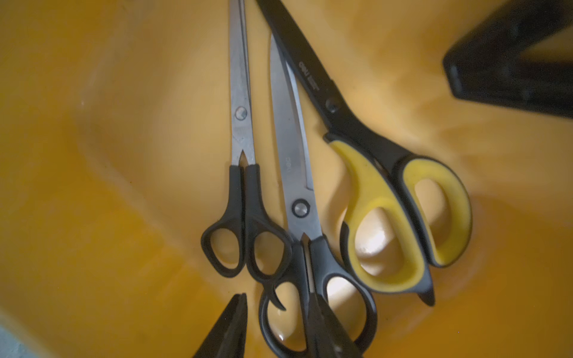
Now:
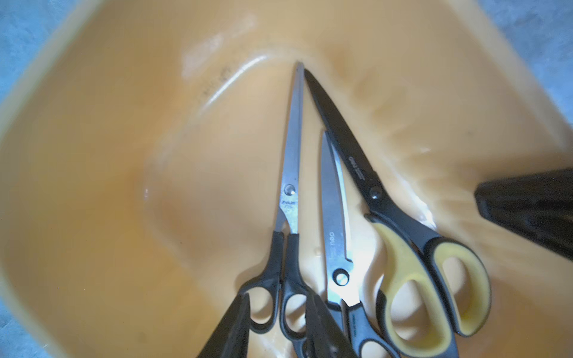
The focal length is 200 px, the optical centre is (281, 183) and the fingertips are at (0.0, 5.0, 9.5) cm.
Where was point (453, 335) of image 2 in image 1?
[427, 265]
